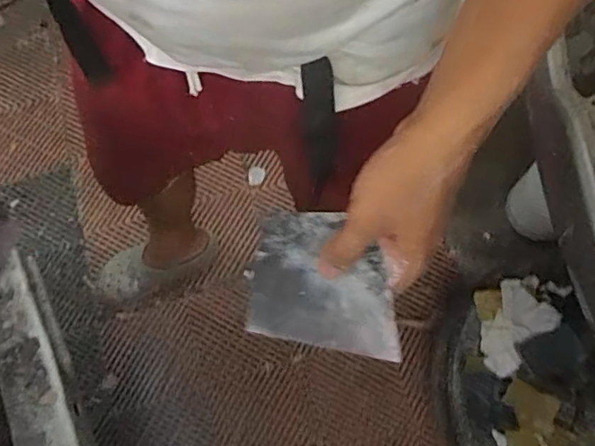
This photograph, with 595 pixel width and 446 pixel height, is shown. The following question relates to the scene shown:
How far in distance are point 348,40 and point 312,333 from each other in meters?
0.212

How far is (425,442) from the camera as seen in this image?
111.6 centimetres

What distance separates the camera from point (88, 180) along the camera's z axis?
1.390 m

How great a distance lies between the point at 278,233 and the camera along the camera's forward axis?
0.444m

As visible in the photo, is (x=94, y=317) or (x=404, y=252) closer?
(x=404, y=252)

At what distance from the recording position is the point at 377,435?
1151mm

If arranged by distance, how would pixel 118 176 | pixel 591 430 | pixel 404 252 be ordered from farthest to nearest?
pixel 591 430, pixel 118 176, pixel 404 252

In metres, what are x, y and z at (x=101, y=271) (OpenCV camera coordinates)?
(-0.440, 0.109, 1.274)

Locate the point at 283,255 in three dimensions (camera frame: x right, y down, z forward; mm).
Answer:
(-11, 26, 444)

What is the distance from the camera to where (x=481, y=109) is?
0.325m

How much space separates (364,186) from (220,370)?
94.9 centimetres

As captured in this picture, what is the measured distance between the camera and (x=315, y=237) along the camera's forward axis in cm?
42.1

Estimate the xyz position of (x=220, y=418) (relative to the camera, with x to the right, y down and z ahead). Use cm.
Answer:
(-16.1, 41.3, 117.9)

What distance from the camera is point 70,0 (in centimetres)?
50.6

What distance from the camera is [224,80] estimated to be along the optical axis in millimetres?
462

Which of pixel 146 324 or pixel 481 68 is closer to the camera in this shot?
pixel 481 68

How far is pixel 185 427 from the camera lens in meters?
1.170

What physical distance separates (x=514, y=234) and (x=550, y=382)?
30.7 cm

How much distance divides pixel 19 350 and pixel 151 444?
48.6 cm

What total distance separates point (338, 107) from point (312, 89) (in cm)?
3.2

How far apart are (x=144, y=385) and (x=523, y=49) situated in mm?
1096

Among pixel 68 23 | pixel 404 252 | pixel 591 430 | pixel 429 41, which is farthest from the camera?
pixel 591 430

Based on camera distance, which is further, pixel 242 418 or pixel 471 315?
pixel 242 418
